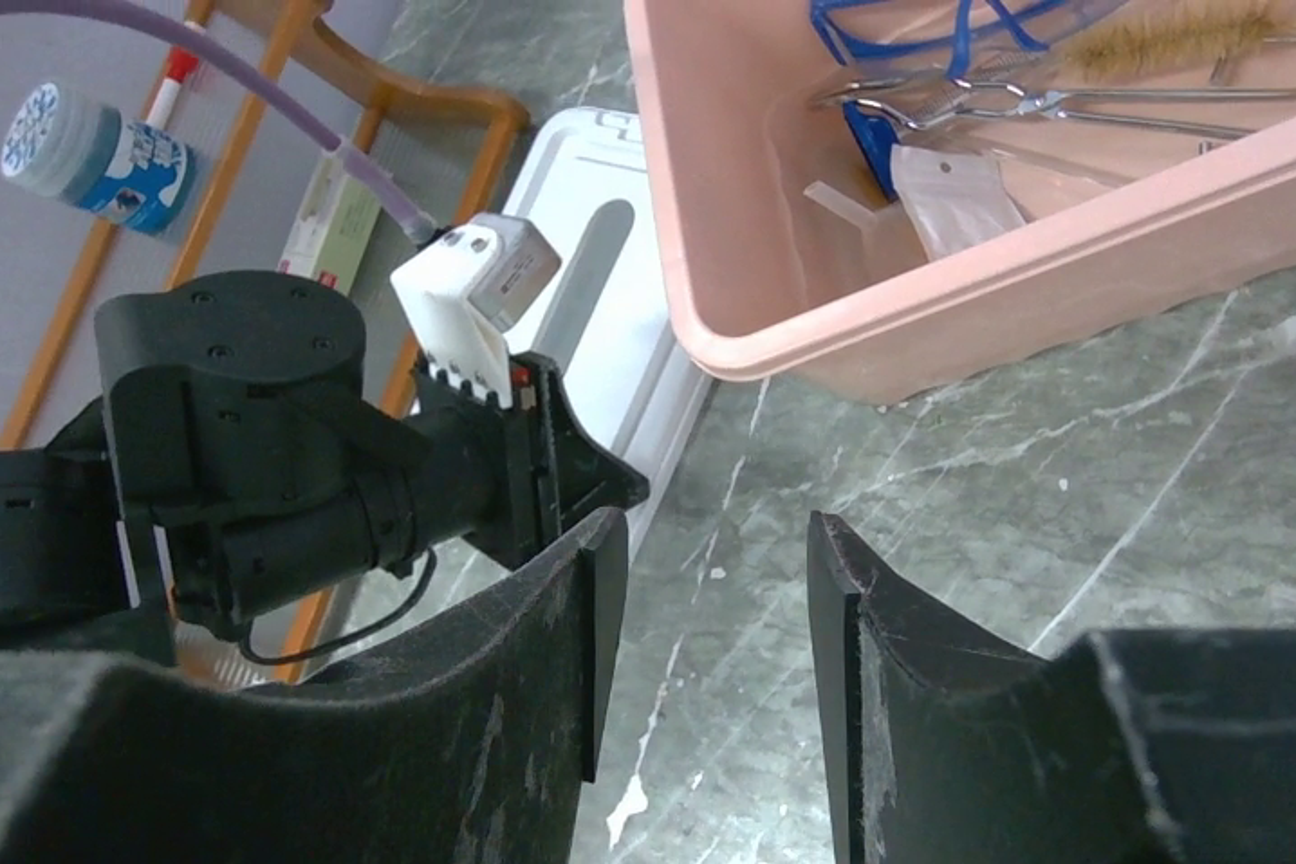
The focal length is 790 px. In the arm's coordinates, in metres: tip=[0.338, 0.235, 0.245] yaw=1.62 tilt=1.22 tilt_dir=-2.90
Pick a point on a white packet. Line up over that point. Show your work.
White packet: pixel (953, 197)
Spot straight below the gripper: (984, 613)
Offset right in the image ~ 0.009 m (measured in the arm's xy plane; from this camera angle, the point appears left of the landing spot)
Offset up in the image ~ 0.194 m
Image right, in the arm's axes = (cos(yaw), sin(yaw)) = (cos(1.62), sin(1.62)) = (-0.049, 0.999)
Image up, in the arm's axes = (-sin(yaw), cos(yaw)) = (-0.999, -0.049)
Move = offset right * image right + offset up * image up = 0.009 * (-0.049, 0.999) + 0.194 * (-0.999, -0.049) = (-0.194, -0.001) m
Goal = tip + move = (0.338, 0.235) + (-0.194, -0.001) = (0.144, 0.234) m
Length of the move = sqrt((-0.194)**2 + (-0.001)**2) = 0.194 m
Lined up before the move (within 0.02 m)? 0.194 >= 0.02, so no
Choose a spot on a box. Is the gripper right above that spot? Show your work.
Box: pixel (751, 229)
Spot straight below the gripper: (984, 613)
Offset right in the image ~ -0.066 m
Offset up in the image ~ 0.161 m
Image right, in the arm's axes = (cos(yaw), sin(yaw)) = (cos(1.62), sin(1.62)) = (-0.049, 0.999)
Image up, in the arm's axes = (-sin(yaw), cos(yaw)) = (-0.999, -0.049)
Move = offset right * image right + offset up * image up = -0.066 * (-0.049, 0.999) + 0.161 * (-0.999, -0.049) = (-0.158, -0.074) m
Goal = tip + move = (0.338, 0.235) + (-0.158, -0.074) = (0.180, 0.161) m
Length of the move = sqrt((-0.158)**2 + (-0.074)**2) = 0.174 m
Lined up (within 0.02 m)? 0.174 >= 0.02, so no
